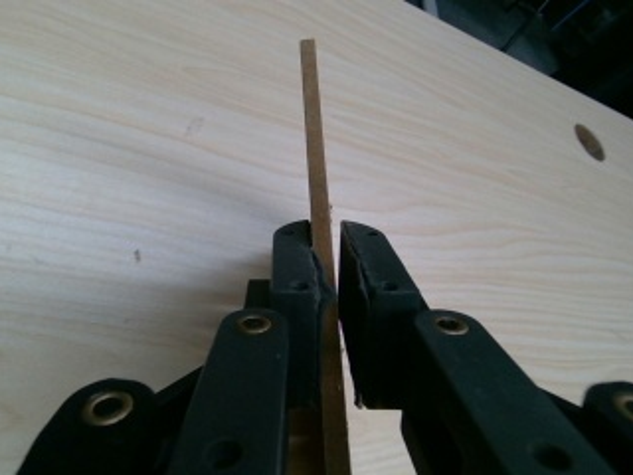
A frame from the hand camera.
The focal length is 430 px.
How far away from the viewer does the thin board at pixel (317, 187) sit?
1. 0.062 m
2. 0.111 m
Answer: 2.
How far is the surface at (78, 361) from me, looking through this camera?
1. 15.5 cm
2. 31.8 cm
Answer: 1.
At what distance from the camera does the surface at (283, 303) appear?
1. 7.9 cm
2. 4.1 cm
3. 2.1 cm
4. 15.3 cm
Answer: 1.
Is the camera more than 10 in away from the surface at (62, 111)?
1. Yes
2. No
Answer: 2.
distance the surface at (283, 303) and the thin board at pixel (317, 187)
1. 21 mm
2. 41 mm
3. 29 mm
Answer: 2.
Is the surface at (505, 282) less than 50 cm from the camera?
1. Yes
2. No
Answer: 1.
